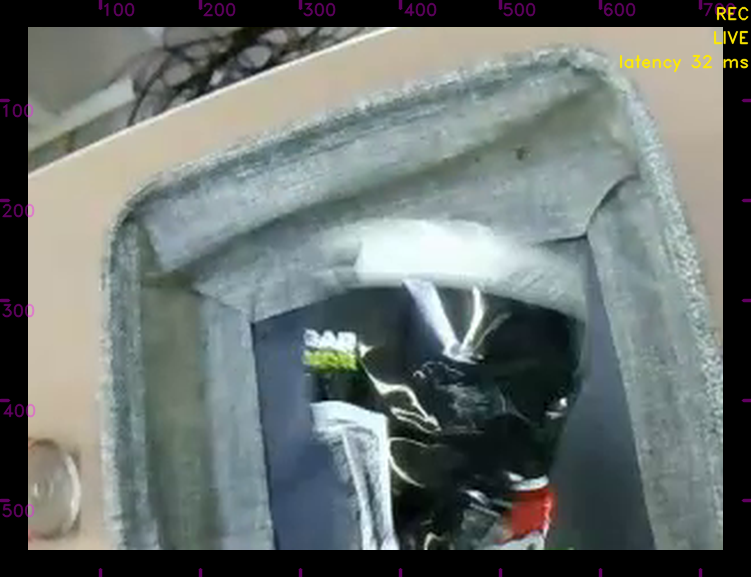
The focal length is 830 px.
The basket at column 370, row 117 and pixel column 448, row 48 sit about 118 millimetres from each other.
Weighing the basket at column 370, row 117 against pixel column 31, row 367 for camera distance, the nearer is the basket at column 370, row 117.
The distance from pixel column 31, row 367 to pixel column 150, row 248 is 143 millimetres.
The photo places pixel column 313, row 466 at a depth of 353 millimetres.
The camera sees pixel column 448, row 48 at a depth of 412 millimetres.
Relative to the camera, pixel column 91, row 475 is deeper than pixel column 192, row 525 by 61 millimetres.
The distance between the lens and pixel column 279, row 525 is 348 millimetres.
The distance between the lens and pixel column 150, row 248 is 355 millimetres.
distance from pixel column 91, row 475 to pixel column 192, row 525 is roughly 91 millimetres
